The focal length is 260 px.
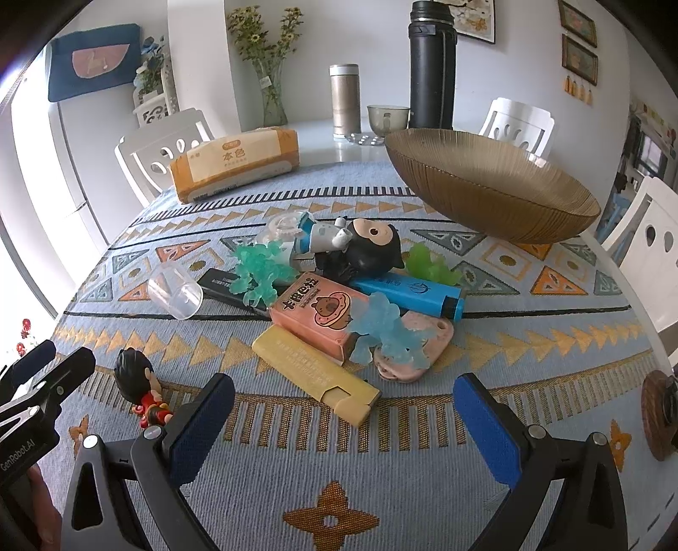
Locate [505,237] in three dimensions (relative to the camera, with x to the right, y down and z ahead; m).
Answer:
(0.147, -0.057, 0.197)

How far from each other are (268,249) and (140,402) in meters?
0.13

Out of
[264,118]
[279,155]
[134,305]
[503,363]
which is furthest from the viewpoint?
[264,118]

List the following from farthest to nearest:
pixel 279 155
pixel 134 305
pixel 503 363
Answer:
1. pixel 279 155
2. pixel 134 305
3. pixel 503 363

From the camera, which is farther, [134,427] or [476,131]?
[476,131]

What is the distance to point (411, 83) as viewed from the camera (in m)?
0.43

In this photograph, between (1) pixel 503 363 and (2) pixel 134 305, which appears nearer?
(1) pixel 503 363

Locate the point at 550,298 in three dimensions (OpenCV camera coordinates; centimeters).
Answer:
(18.0, -0.2, 17.3)

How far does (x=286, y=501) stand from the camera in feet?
0.32

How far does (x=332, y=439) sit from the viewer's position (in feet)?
0.39

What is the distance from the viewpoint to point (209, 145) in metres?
0.29

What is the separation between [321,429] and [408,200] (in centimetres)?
26.0

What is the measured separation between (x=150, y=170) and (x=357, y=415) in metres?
0.75

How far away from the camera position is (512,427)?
6.4cm

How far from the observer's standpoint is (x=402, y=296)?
162mm

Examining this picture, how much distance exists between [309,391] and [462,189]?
172mm

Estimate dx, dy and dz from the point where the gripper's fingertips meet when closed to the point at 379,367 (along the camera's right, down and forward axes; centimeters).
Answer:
(1.9, 0.0, 0.9)

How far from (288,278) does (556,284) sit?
0.23 m

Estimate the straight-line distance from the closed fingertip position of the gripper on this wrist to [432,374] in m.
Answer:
0.05

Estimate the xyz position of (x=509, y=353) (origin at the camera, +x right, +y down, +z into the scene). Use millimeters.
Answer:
(110, 34, 144)

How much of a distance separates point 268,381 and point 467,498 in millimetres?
128

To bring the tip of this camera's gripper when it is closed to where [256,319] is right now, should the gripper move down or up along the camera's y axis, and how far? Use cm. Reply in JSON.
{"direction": "up", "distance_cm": 2.4}

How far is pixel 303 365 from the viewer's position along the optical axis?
137 millimetres

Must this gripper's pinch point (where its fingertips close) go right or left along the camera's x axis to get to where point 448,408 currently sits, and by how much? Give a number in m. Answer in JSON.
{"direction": "right", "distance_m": 0.057}

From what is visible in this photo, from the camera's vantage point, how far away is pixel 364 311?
0.467 ft

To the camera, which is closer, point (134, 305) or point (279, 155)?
point (134, 305)

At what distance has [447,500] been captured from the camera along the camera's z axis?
0.300 ft
